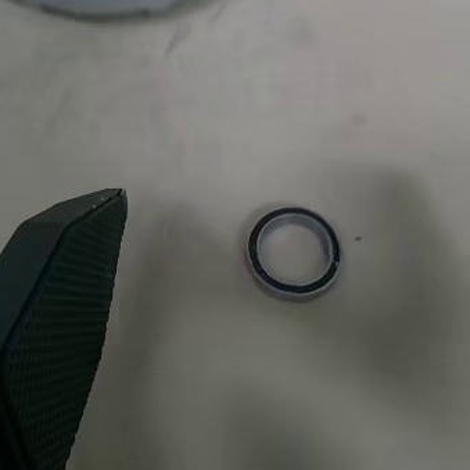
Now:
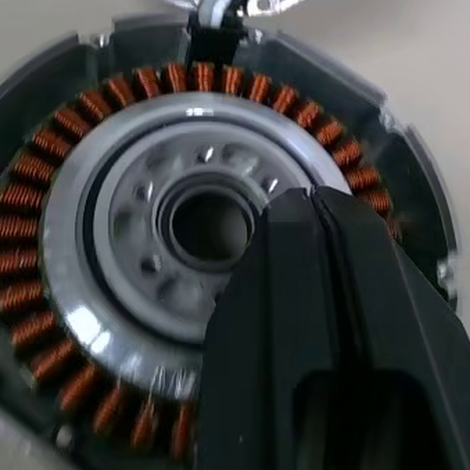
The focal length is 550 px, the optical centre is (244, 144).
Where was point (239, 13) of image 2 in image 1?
out of view
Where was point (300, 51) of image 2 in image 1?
out of view
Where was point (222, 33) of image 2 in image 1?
out of view
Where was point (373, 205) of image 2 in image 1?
out of view
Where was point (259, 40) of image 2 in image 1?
out of view
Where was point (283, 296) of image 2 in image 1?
on the gripper
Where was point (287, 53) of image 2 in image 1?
out of view
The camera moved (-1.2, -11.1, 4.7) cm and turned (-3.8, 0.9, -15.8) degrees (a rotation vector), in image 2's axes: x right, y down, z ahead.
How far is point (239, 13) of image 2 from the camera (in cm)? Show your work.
Same point in image 1: out of view, so can't triangulate
Depth by eye ≈ 11.6 cm
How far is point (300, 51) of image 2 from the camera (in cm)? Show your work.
Same point in image 1: out of view, so can't triangulate
Depth by eye ≈ 11.8 cm
